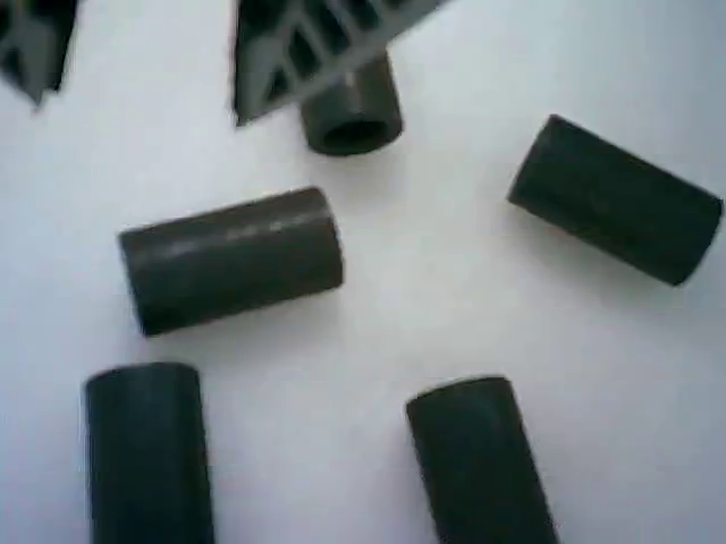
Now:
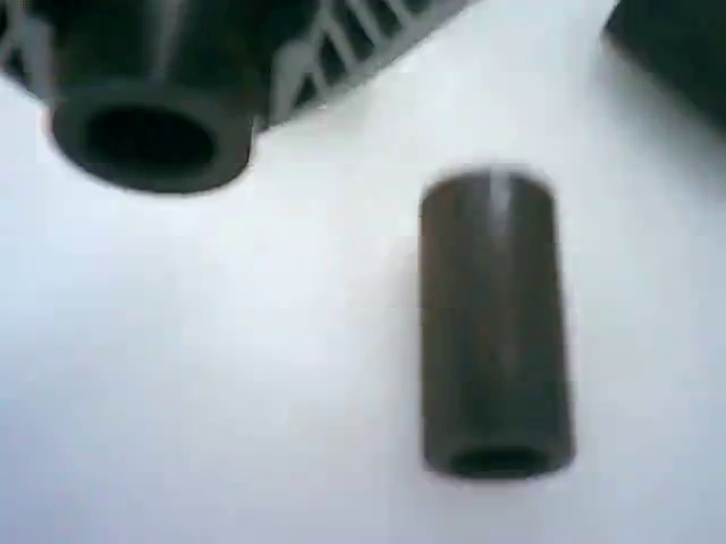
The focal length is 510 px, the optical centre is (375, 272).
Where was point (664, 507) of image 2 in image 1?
[664, 339]
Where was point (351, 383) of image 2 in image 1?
[352, 294]
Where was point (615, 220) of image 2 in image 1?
[519, 93]
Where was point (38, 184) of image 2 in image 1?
[68, 192]
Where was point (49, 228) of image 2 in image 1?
[84, 226]
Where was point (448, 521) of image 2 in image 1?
hidden
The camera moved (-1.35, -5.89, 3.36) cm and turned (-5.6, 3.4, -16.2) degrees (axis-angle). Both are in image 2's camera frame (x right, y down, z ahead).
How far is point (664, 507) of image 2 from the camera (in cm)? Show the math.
Same point in image 1: (664, 339)
Lens distortion: small
Without the rotation = (664, 339) rotated by (5.6, -3.4, 16.2) degrees = (600, 358)
Parallax in y = 358 - 507 = -149 px
Pixels from centre = 358 - 272 = 86 px
Depth = (focal length * move down - pixels from centre * move ahead) / parallax = (510 * (-5.89) - 86 * 3.36) / (-149) = (-3003.9 - 288.96) / (-149) = -3292.86 / (-149) = 22.1 cm
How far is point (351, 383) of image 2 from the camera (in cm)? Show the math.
Same point in image 1: (352, 294)
Lens distortion: small
Without the rotation = (352, 294) rotated by (5.6, -3.4, 16.2) degrees = (324, 233)
Parallax in y = 233 - 383 = -150 px
Pixels from centre = 233 - 272 = -39 px
Depth = (focal length * move down - pixels from centre * move ahead) / parallax = (510 * (-5.89) - (-39) * 3.36) / (-150) = (-3003.9 - (-131.04)) / (-150) = -2872.86 / (-150) = 19.2 cm
